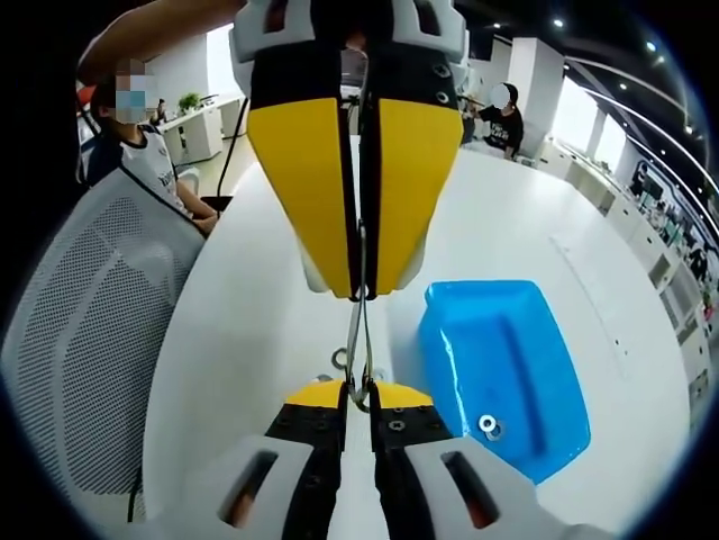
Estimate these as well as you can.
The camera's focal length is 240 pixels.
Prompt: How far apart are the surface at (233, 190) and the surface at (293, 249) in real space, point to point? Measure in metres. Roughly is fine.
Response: approx. 2.05 m

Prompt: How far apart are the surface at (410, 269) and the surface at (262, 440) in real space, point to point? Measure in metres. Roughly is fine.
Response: approx. 0.07 m

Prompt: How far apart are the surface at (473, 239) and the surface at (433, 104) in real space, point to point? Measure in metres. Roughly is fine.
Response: approx. 0.30 m

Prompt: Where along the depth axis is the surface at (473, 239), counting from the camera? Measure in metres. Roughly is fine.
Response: approx. 0.31 m

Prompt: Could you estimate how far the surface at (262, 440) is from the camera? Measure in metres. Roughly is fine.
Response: approx. 0.06 m

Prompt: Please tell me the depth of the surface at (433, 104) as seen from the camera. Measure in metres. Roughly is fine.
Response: approx. 0.04 m

